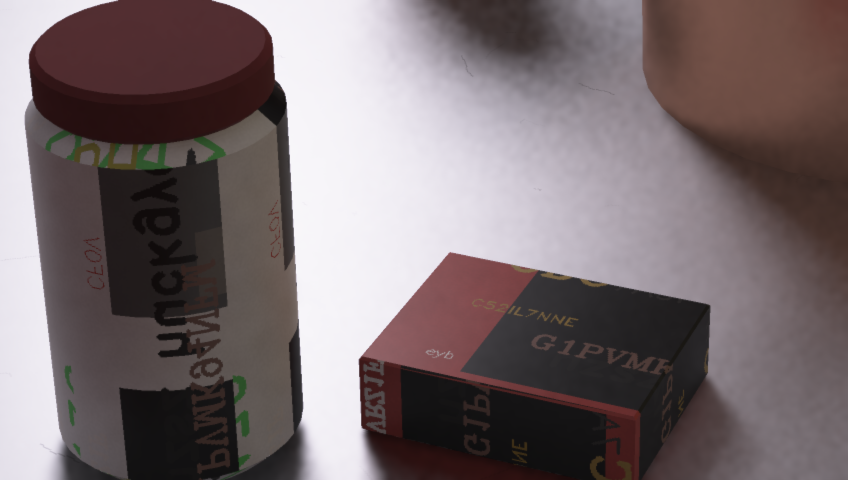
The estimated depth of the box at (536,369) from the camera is 73.5 cm.
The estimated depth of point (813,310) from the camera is 81.0 cm.
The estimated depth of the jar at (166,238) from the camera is 68.4 cm.
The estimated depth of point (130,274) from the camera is 69.0 cm.
